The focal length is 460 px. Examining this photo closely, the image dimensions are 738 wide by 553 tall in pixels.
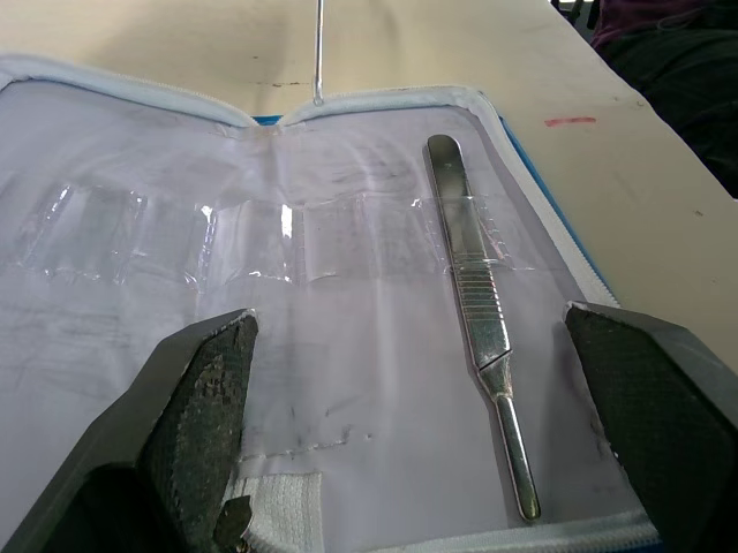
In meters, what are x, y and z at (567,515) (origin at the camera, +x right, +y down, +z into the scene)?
(0.033, 0.040, 0.074)

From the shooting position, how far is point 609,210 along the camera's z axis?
13.5 cm

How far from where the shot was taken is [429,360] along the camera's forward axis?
9.4 cm

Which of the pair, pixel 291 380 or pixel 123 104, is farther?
pixel 123 104

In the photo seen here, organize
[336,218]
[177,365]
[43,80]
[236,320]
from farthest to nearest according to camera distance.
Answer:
[43,80]
[336,218]
[236,320]
[177,365]

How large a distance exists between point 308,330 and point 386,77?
5.62 inches

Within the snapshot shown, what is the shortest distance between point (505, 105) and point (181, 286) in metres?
0.14

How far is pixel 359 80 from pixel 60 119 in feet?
0.38

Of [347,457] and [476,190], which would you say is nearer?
[347,457]

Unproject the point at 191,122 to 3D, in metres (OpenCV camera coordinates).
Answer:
(-0.062, -0.053, 0.158)

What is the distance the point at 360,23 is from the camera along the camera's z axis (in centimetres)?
25.0

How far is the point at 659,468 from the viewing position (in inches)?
2.65

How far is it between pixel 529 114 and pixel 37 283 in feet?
0.56

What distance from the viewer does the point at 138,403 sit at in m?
0.06

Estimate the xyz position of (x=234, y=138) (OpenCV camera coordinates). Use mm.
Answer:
(-46, -46, 153)

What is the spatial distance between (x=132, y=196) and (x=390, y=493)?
107mm

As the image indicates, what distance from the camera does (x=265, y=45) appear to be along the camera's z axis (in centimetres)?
22.7

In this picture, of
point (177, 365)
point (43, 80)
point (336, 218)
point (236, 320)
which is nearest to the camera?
point (177, 365)

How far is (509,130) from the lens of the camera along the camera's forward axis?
16.5 centimetres

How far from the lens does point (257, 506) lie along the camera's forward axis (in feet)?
0.24

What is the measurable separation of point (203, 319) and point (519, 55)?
201 mm

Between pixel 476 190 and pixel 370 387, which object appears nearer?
pixel 370 387

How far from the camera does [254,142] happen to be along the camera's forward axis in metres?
0.15
